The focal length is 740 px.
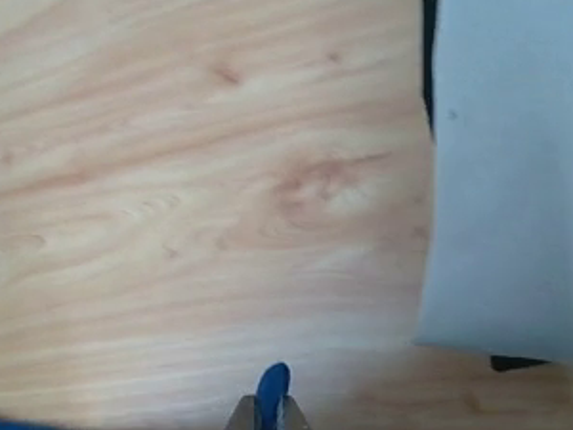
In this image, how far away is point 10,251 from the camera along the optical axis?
1.420 ft

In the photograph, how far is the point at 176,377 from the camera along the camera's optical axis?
385mm

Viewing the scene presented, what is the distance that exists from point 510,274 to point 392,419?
0.12 metres

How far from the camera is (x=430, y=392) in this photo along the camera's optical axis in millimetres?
329

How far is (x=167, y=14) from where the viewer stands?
38.8 centimetres

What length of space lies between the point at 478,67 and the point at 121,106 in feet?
0.71

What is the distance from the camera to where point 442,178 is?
0.26 meters

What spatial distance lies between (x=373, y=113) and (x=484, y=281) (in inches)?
4.45

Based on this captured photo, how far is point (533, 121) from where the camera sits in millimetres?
237

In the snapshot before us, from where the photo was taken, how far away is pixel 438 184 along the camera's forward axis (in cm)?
26.5

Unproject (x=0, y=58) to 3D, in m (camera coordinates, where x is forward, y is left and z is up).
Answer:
(0.434, 0.164, 0.089)

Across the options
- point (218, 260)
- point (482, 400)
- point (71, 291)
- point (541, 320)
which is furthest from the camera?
point (71, 291)

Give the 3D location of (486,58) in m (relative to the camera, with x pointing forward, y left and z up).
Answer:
(0.240, -0.063, 0.049)

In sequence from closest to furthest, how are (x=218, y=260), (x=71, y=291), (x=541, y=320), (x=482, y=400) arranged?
(x=541, y=320) < (x=482, y=400) < (x=218, y=260) < (x=71, y=291)

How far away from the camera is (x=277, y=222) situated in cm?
36.2

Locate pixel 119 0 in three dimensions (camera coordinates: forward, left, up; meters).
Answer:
(0.400, 0.087, 0.110)

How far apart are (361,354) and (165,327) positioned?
0.11 meters

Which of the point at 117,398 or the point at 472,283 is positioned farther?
the point at 117,398

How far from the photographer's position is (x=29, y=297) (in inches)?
16.84

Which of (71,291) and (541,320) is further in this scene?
(71,291)

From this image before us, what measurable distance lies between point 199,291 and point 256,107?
96mm

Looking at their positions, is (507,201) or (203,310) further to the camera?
(203,310)

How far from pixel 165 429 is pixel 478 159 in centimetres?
23.1
